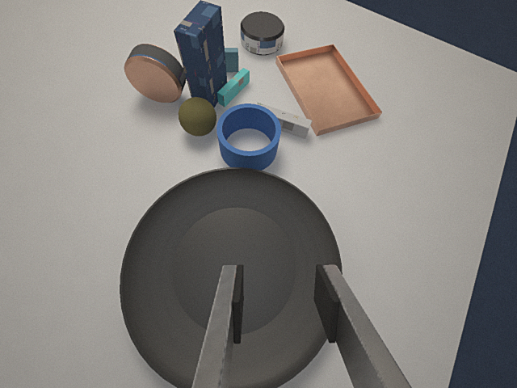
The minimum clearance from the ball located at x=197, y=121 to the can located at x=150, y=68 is 27 mm.
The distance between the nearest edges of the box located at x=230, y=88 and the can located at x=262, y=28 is 68 mm.
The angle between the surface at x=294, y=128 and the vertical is 1°.
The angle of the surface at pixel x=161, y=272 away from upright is 72°.
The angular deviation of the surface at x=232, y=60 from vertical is 0°.
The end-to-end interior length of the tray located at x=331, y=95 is 177 mm.
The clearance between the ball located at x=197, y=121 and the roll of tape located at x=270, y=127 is 11 mm.
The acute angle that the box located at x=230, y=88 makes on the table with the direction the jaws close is 56°.
